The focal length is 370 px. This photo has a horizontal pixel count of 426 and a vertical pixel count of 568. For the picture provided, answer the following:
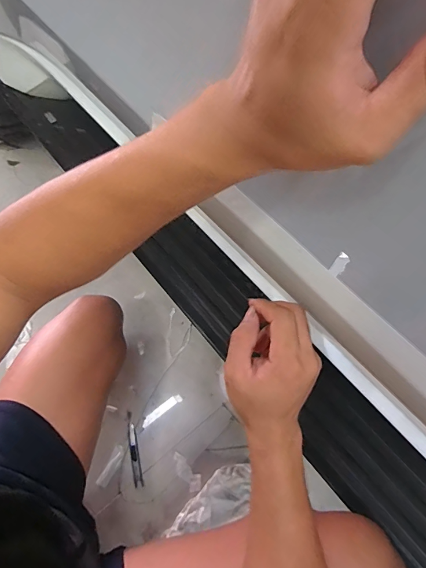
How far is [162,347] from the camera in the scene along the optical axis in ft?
3.16

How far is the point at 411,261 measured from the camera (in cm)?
70.8

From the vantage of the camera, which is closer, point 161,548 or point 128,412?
point 161,548

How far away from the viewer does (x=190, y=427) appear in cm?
87.4

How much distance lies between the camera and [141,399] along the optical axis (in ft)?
2.99

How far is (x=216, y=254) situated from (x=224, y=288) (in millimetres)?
57

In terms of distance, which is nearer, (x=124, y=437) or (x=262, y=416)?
(x=262, y=416)

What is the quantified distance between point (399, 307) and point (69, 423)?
62.4 centimetres

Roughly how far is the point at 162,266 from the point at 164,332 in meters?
0.41

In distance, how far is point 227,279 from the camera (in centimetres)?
60.9

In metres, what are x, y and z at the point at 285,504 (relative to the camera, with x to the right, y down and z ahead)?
(0.064, 0.196, 0.329)

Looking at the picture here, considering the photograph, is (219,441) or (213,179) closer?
(213,179)

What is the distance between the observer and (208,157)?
209mm

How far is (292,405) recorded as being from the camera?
335mm

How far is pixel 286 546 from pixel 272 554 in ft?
0.04

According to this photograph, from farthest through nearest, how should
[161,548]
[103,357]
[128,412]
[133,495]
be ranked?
[128,412] > [133,495] > [103,357] > [161,548]

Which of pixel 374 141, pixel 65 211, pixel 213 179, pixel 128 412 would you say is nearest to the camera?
pixel 374 141

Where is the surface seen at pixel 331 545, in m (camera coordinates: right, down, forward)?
(0.123, 0.271, 0.385)

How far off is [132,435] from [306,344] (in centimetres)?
66.2

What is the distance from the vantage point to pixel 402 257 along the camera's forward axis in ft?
2.36

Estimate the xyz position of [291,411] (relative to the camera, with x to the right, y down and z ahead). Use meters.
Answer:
(0.072, 0.118, 0.342)

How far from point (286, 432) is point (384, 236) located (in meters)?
0.52

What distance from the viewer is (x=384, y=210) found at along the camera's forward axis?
2.411 feet
